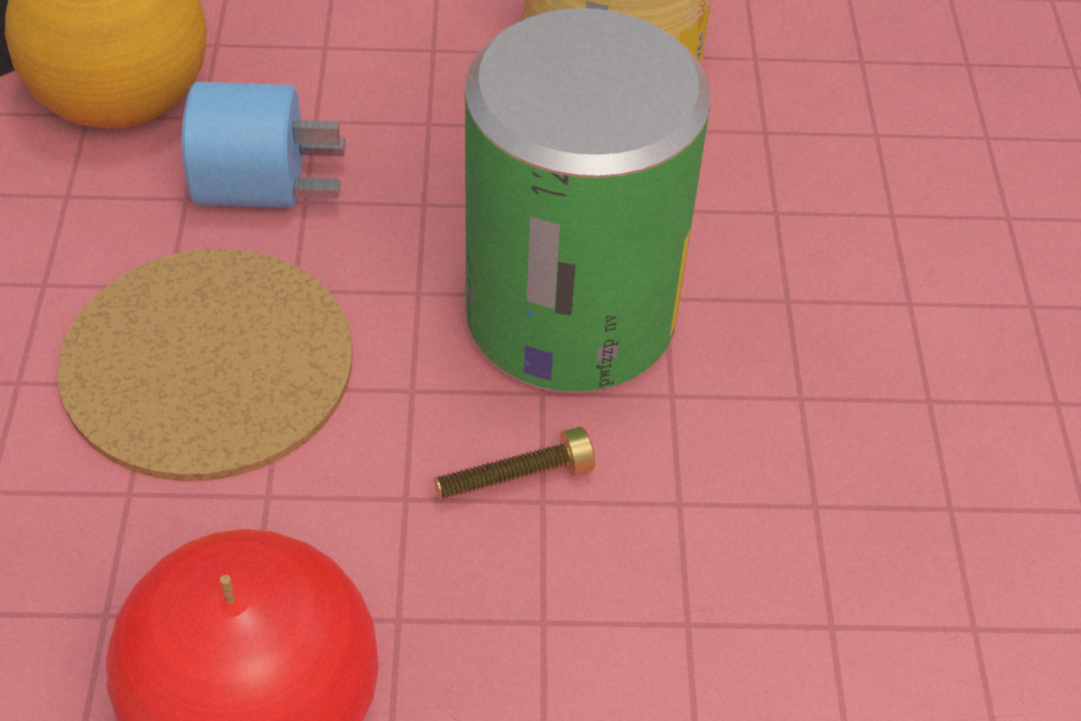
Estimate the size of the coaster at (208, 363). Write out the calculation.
Real size ~ 9.8 cm
Opposite edges: (59, 389), (350, 340)
Size in pixels = sqrt((350 - 59)**2 + (389 - 340)**2) = 295 px
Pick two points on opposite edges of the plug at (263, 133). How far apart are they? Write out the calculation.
Real size ~ 4.3 cm
Opposite edges: (261, 206), (265, 84)
Size in pixels = sqrt((265 - 261)**2 + (206 - 84)**2) = 122 px
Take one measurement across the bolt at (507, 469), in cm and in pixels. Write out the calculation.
Real size ~ 5.2 cm
Opposite edges: (436, 489), (592, 447)
Size in pixels = sqrt((592 - 436)**2 + (489 - 447)**2) = 162 px
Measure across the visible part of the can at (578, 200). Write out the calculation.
Real size ~ 7.1 cm
Opposite edges: (465, 200), (694, 200)
Size in pixels = 694 - 465 = 229 px
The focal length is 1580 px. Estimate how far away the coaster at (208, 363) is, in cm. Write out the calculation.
Depth = focal length * real size / size in pixels = 1580 * 9.8 / 295 = 52.5 cm
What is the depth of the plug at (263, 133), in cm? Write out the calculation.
Depth = focal length * real size / size in pixels = 1580 * 4.3 / 122 = 55.7 cm
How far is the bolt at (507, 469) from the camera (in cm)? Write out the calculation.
Depth = focal length * real size / size in pixels = 1580 * 5.2 / 162 = 50.7 cm
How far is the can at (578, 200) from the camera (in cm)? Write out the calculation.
Depth = focal length * real size / size in pixels = 1580 * 7.1 / 229 = 49.0 cm
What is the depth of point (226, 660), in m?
0.396
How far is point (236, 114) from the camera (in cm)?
55.6
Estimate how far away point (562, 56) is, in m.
0.478
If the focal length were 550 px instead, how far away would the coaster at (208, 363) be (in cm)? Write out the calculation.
Depth = focal length * real size / size in pixels = 550 * 9.8 / 295 = 18.3 cm
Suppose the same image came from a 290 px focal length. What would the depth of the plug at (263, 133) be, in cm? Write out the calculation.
Depth = focal length * real size / size in pixels = 290 * 4.3 / 122 = 10.2 cm
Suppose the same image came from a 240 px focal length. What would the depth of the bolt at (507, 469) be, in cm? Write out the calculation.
Depth = focal length * real size / size in pixels = 240 * 5.2 / 162 = 7.7 cm
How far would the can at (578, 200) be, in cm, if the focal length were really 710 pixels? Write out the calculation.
Depth = focal length * real size / size in pixels = 710 * 7.1 / 229 = 22.0 cm
